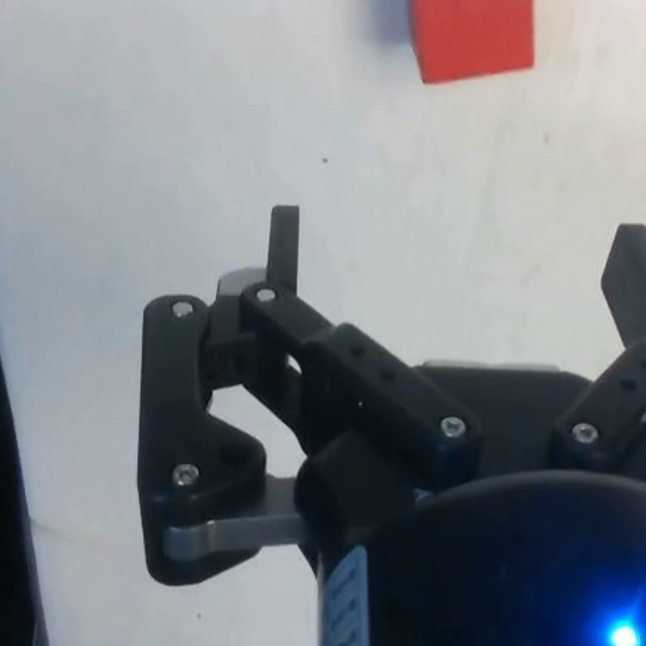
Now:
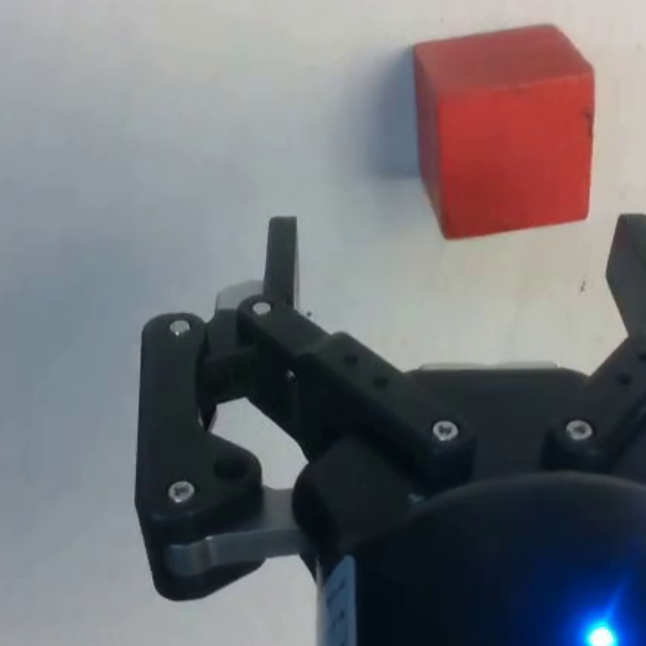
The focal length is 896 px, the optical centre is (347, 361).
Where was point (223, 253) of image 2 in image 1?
[255, 107]
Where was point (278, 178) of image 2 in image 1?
[297, 43]
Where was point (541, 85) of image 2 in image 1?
out of view
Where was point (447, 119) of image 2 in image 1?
out of view
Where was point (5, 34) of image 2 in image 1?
out of view
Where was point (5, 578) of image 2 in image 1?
[85, 387]
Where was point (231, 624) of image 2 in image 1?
[265, 435]
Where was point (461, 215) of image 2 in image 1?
[434, 64]
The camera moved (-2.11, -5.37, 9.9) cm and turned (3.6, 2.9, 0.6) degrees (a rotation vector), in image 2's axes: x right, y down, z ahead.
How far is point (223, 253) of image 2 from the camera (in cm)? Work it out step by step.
Match in image 1: (255, 107)
Lens distortion: small
With the camera's turn undone = (255, 107) rotated by (-3.6, -2.9, -0.6) degrees = (208, 167)
Disparity in y = 167 − 253 = -86 px
Pixels from centre = 167 − 361 = -194 px
Depth = (focal length × move down − pixels from centre × move ahead) ÷ disparity = (896 × (-5.37) − (-194) × 9.9) ÷ (-86) = (-4811.52 − (-1920.6)) ÷ (-86) = -2890.92 ÷ (-86) = 33.6 cm
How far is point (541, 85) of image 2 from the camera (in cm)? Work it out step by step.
Match in image 1: out of view, so can't triangulate
Depth by eye ≈ 26.4 cm
